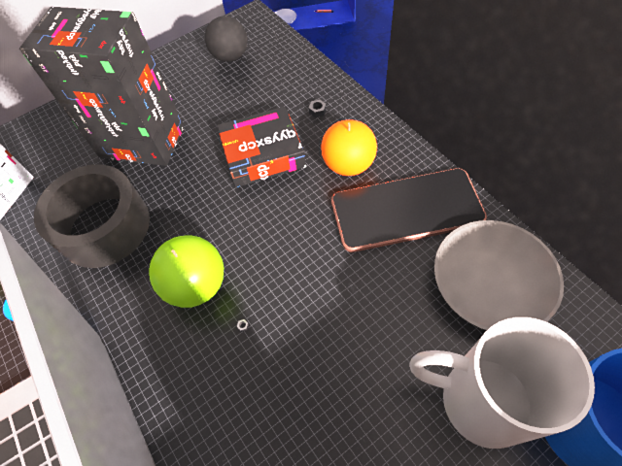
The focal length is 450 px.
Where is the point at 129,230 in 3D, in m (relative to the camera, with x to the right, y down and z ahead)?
(-0.188, -0.003, 0.471)

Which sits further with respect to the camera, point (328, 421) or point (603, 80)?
point (603, 80)

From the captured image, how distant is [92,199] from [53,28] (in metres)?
0.18

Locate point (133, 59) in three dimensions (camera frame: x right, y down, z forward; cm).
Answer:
(-17.5, -17.2, 45.0)

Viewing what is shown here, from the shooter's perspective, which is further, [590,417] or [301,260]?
[301,260]

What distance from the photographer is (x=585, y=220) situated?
81.3cm

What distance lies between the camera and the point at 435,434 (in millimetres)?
383

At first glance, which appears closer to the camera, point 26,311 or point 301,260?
point 26,311

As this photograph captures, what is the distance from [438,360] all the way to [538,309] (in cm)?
15.5

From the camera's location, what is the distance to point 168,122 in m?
0.54

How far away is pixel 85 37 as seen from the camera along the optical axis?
16.67 inches

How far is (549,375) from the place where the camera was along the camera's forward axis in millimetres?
345

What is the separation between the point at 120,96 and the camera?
0.45 metres

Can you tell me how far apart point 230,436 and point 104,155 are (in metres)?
0.36

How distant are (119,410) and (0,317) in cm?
20.9

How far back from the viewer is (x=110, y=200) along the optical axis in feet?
1.73

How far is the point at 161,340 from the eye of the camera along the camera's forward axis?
1.443 ft

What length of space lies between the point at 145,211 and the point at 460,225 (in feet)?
1.11

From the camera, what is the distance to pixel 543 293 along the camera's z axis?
0.43m

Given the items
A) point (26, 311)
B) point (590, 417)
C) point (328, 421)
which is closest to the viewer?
point (26, 311)

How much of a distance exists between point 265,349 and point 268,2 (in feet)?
6.97

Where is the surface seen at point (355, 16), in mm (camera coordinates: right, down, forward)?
(198, -971, 2032)

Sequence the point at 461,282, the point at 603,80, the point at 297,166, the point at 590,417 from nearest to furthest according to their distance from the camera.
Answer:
the point at 590,417 → the point at 461,282 → the point at 297,166 → the point at 603,80
